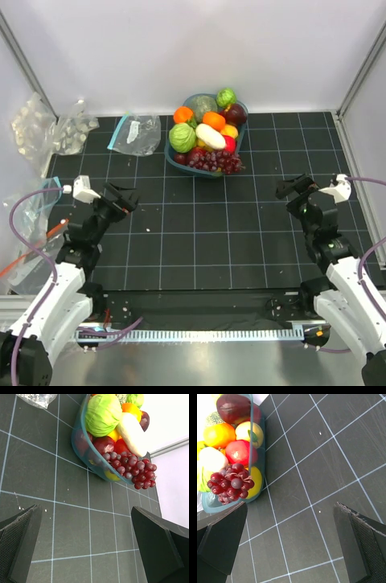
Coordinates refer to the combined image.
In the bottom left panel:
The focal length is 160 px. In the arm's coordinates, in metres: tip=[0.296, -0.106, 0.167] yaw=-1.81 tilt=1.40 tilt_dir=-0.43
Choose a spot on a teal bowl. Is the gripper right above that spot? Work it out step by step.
Teal bowl: at (85, 445)
Spot straight below the gripper: (15, 529)
Gap right in the picture ≈ 0.087 m
Gap up in the picture ≈ 0.181 m
Picture right, in the arm's axes = (cos(yaw), sin(yaw)) = (cos(-1.81), sin(-1.81)) = (-0.237, -0.972)
Picture up, in the arm's axes = (-sin(yaw), cos(yaw)) = (0.972, -0.237)
Move = gap right · picture right + gap up · picture up = 0.087 · (-0.237, -0.972) + 0.181 · (0.972, -0.237) = (0.155, -0.127) m
New position = tip + move = (0.296, -0.106) + (0.155, -0.127) = (0.451, -0.233) m
Distance to move = √(0.155² + (-0.127)²) = 0.200 m
Lined up (within 0.02 m)? 0.200 ≥ 0.02, so no
